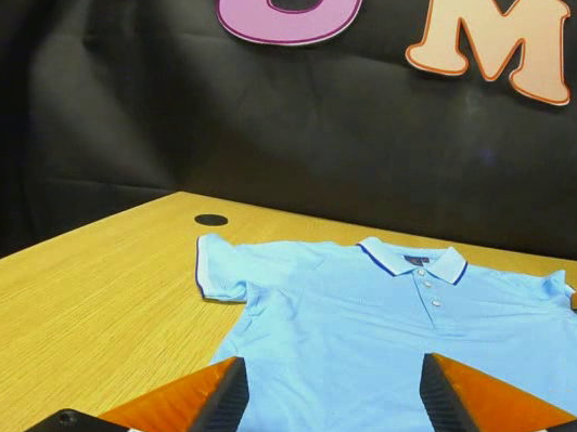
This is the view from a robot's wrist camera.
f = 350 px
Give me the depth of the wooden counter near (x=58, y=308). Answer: 256 millimetres.
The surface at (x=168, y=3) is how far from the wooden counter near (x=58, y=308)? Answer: 645 millimetres.
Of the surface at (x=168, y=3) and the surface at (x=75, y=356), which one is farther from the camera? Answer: The surface at (x=168, y=3).
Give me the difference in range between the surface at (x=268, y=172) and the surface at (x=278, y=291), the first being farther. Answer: 275 millimetres.
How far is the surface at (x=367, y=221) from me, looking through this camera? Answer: 616 millimetres.
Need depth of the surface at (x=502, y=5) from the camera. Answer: 440 millimetres.
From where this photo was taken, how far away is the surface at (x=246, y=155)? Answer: 620 millimetres.
